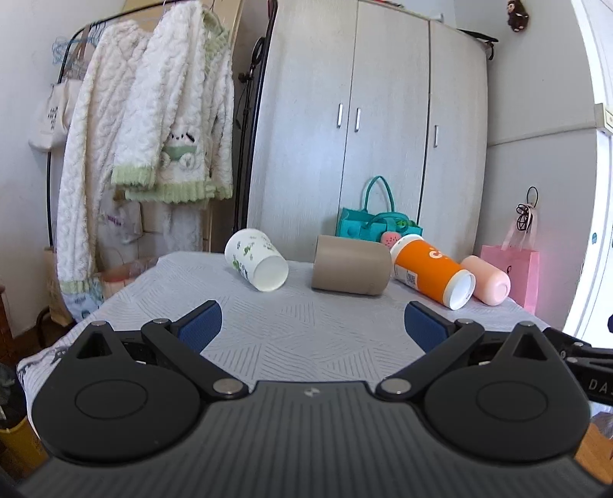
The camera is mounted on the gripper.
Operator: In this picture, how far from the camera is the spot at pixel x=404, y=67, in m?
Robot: 1.015 metres
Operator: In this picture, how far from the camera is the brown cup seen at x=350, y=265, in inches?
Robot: 14.6 inches
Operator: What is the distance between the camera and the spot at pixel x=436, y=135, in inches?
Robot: 42.9 inches
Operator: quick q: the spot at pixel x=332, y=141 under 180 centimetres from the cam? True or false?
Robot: true
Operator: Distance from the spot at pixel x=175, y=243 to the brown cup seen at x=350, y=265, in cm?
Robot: 86.3 centimetres
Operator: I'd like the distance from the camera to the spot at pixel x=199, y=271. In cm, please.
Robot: 39.3 centimetres
